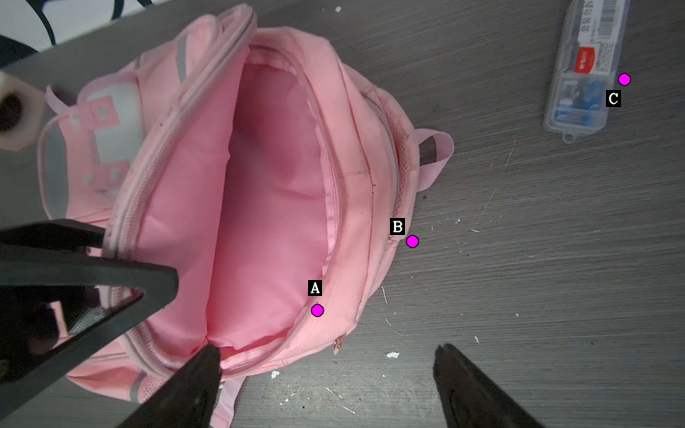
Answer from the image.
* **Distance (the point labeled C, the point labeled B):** 24.1 centimetres
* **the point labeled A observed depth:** 17.8 centimetres
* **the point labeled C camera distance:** 24.5 centimetres
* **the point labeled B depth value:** 26.7 centimetres
